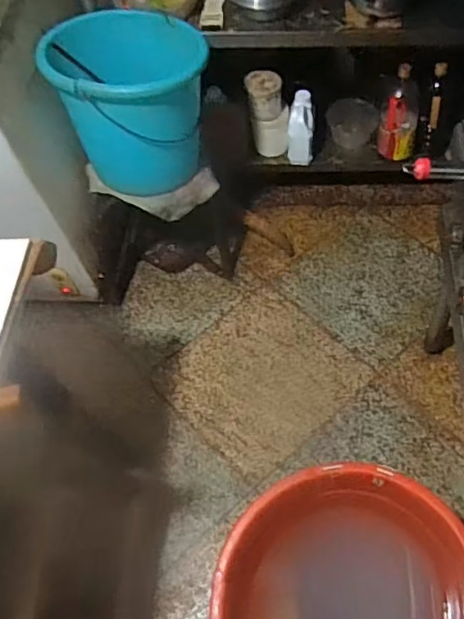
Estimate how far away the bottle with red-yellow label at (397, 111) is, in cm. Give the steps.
Edges: (409, 62), (391, 161)
True span ≈ 30.3 cm
Span in pixels = √((409 - 391)² + (161 - 62)²) = 101 px
Focal length ≈ 570 px
Distance from the camera = focal length · true span / span in pixels = 570 · 30.3 / 101 = 171.0 cm
